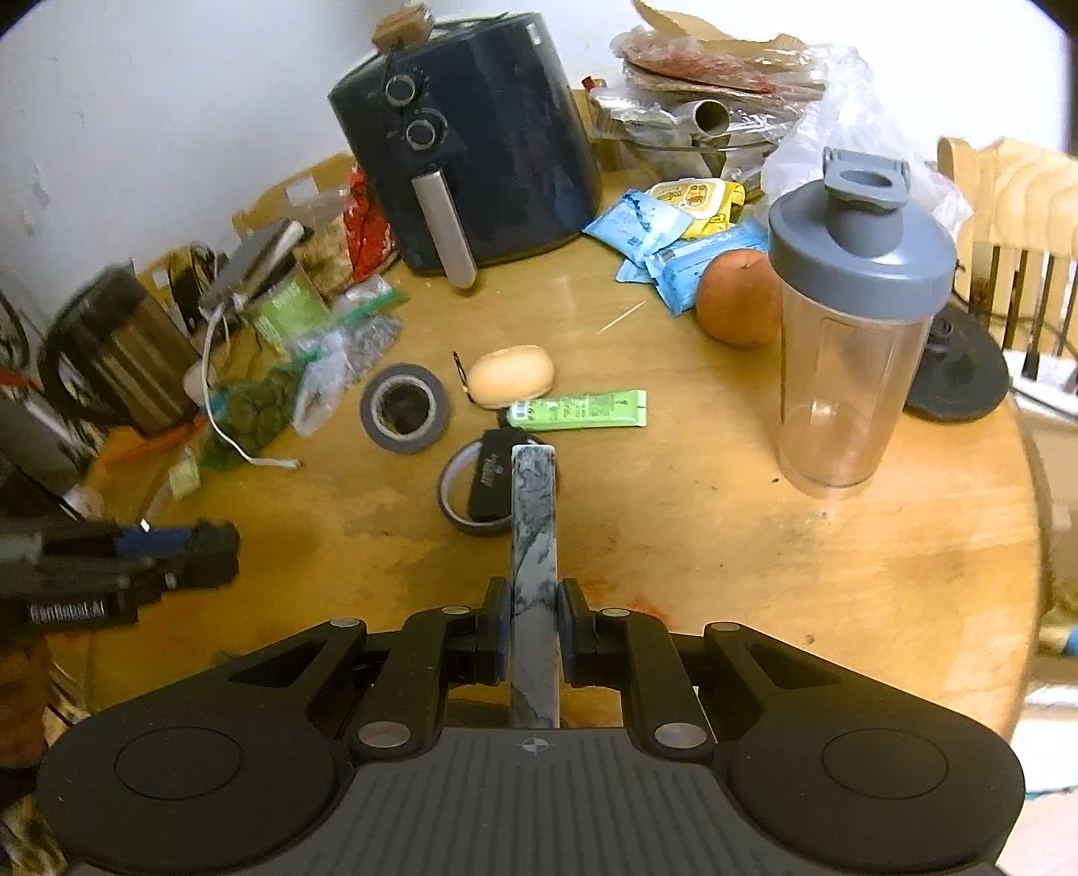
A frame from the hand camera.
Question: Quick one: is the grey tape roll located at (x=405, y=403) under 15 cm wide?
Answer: Yes.

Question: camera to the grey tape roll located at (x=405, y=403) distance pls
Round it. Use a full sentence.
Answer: The depth of the grey tape roll located at (x=405, y=403) is 41 cm.

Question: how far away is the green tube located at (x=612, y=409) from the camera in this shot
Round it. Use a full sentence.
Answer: Relative to the camera, the green tube located at (x=612, y=409) sits at a depth of 36 cm.

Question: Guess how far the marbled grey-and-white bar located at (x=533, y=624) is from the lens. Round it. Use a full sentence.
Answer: Measured from the camera, the marbled grey-and-white bar located at (x=533, y=624) is 13 cm away.

